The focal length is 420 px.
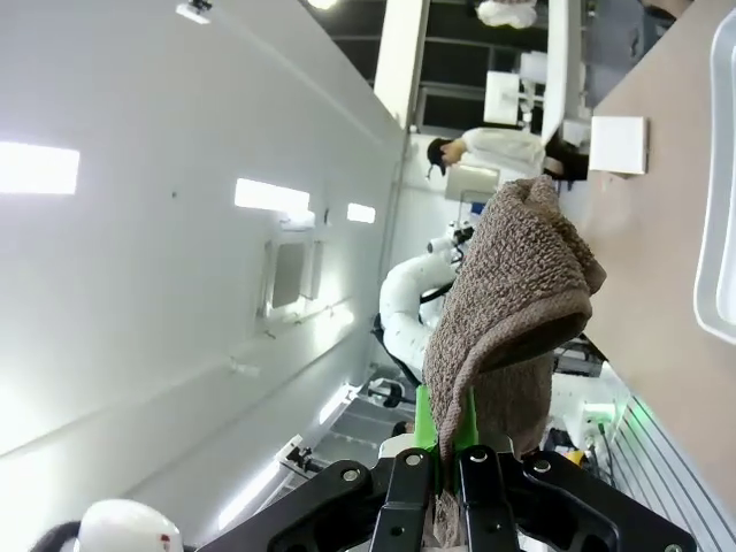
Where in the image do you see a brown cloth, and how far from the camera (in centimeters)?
(512, 299), 11.1 centimeters

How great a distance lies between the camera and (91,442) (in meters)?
1.632

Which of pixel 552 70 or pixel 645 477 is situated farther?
pixel 552 70

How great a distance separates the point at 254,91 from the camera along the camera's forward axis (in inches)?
99.27

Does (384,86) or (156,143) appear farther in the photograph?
(384,86)

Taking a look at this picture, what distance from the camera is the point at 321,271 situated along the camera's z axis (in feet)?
13.478

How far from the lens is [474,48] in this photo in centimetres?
583.8

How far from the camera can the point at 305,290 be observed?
3831mm

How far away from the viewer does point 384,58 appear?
591.8cm

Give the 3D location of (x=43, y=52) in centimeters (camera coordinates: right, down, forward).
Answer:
(-121.7, -90.2, 107.1)

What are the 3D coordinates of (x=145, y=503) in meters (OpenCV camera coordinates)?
(-1.259, 1.247, 1.996)

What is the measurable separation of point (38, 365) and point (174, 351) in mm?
914

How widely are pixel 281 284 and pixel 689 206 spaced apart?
3.129 metres

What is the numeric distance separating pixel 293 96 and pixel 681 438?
10.687 feet

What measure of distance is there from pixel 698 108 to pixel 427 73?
6552mm

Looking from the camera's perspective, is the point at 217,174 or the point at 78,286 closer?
the point at 78,286

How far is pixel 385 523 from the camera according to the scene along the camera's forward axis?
3.14 inches

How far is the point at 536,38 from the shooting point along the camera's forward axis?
5.529 meters
